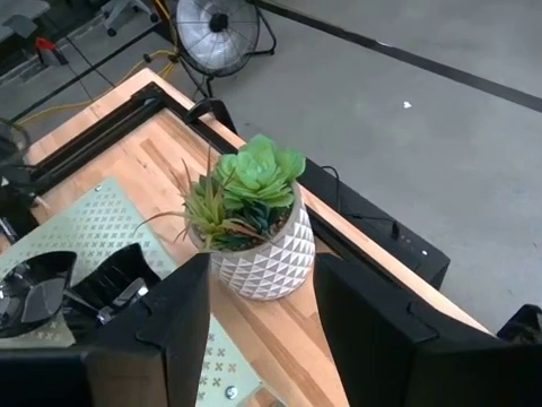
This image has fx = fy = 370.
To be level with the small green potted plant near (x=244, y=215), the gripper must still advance 9.2 in.
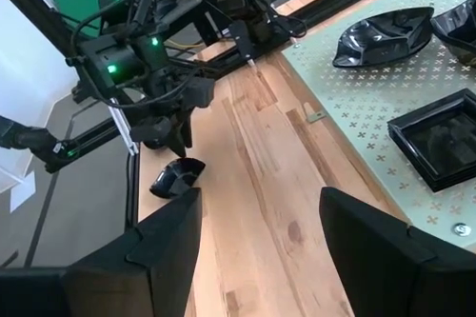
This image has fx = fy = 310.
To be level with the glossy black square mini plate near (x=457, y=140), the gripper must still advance 4.3 in.
